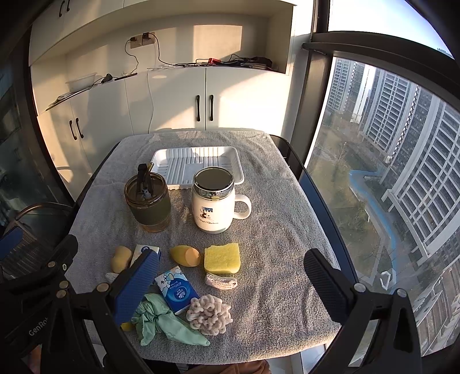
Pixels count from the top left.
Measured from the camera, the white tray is 54.1 centimetres away.
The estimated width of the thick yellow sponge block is 6.5 centimetres.
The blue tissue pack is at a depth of 25.7 centimetres.
